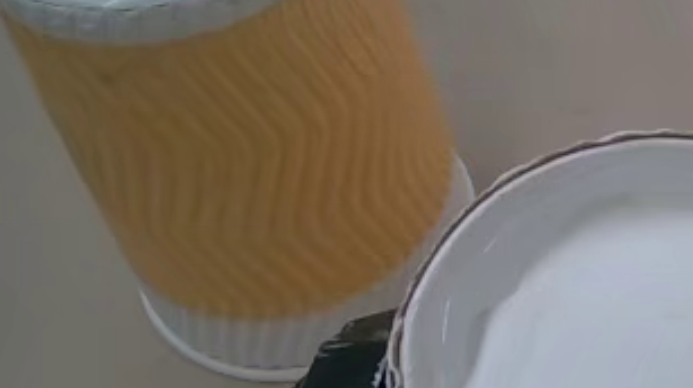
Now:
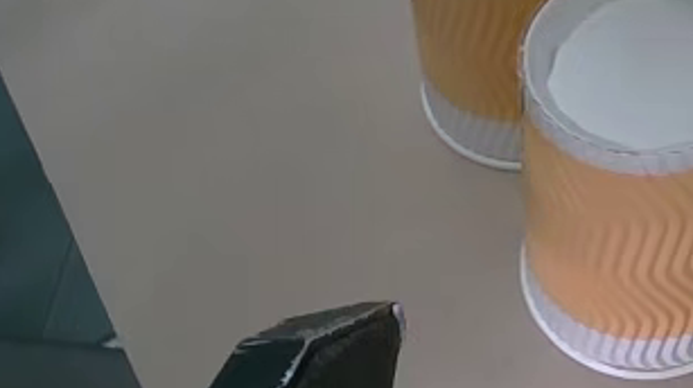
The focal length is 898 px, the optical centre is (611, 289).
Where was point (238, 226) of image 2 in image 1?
out of view
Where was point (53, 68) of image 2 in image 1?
out of view
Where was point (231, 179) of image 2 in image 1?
out of view
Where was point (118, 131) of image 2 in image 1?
out of view
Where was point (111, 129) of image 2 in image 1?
out of view
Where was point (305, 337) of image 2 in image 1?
on the gripper
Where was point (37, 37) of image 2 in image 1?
out of view
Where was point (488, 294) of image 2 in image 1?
out of view
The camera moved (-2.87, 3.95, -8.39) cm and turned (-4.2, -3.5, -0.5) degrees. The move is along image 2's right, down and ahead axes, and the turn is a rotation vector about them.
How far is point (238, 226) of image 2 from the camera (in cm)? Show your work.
Match in image 1: out of view, so can't triangulate
Depth: about 25.9 cm
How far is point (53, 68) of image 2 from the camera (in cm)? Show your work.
Match in image 1: out of view, so can't triangulate
Depth: about 29.0 cm
